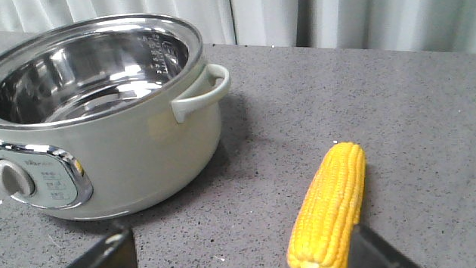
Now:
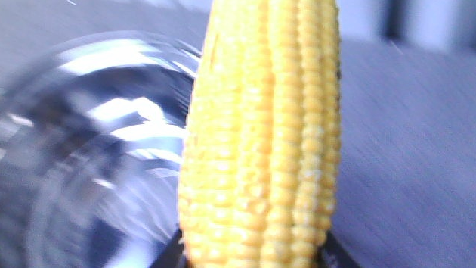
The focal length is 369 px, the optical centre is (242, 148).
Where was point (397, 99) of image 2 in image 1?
[306, 72]
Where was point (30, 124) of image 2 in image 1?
[44, 71]
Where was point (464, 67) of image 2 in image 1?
[349, 53]
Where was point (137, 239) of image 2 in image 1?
hidden
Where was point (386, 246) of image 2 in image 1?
[300, 144]
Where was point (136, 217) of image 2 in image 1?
hidden
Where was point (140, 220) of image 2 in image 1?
hidden
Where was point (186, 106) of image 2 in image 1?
[158, 61]
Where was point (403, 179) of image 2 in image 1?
[311, 111]
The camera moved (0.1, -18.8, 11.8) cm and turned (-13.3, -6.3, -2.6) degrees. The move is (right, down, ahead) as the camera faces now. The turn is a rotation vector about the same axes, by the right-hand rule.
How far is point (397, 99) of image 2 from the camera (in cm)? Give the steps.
Match in image 1: (306, 72)
Lens distortion: small
Without the rotation = (306, 72) rotated by (13.3, 6.3, 2.6) degrees = (362, -23)
Shift in y = -23 - 99 = -122 px
Pixels from centre = -23 - 148 = -171 px
Depth = (focal length * move down - pixels from centre * move ahead) / shift = (369 * (-18.8) - (-171) * 11.8) / (-122) = (-6937.2 - (-2017.8)) / (-122) = -4919.4 / (-122) = 40.3 cm
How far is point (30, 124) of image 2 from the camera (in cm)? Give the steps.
Match in image 1: (44, 71)
Lens distortion: small
Without the rotation = (44, 71) rotated by (13.3, 6.3, 2.6) degrees = (86, -27)
Shift in y = -27 - 124 = -151 px
Pixels from centre = -27 - 148 = -175 px
Depth = (focal length * move down - pixels from centre * move ahead) / shift = (369 * (-18.8) - (-175) * 11.8) / (-151) = (-6937.2 - (-2065)) / (-151) = -4872.2 / (-151) = 32.3 cm
